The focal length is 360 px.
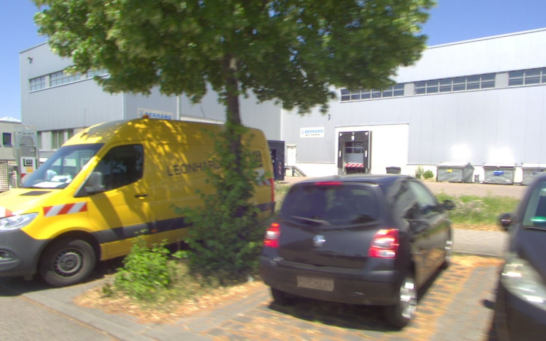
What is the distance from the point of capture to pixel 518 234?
287 centimetres

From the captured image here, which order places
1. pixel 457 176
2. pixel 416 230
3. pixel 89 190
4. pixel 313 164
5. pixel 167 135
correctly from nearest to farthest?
pixel 416 230 → pixel 89 190 → pixel 167 135 → pixel 457 176 → pixel 313 164

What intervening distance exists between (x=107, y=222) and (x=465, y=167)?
2561 cm

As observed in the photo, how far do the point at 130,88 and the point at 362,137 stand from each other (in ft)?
100

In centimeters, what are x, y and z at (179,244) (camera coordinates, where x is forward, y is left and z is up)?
(830, 207, -160)

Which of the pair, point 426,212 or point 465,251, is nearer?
point 426,212

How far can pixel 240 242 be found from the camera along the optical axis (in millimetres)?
5918

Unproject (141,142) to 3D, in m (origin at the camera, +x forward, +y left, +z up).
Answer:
(6.60, 2.28, 0.47)

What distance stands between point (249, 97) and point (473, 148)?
28.5m

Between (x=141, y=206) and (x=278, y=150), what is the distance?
50.8 ft

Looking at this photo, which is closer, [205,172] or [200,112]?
[205,172]

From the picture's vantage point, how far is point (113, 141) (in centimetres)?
627

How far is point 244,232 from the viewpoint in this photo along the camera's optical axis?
5.80 metres

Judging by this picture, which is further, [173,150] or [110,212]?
[173,150]

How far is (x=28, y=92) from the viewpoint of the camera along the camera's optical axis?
37897 millimetres

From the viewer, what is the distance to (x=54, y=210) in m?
5.43

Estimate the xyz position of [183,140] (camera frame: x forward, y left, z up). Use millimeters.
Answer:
(7283, 1724, 547)

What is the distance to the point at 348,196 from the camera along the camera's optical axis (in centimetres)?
363

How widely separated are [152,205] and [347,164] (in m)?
31.2

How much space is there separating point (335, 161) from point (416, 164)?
8284 mm

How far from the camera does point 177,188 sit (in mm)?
7048

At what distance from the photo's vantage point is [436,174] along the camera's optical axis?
3047cm

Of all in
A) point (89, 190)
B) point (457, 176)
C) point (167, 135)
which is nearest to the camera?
point (89, 190)
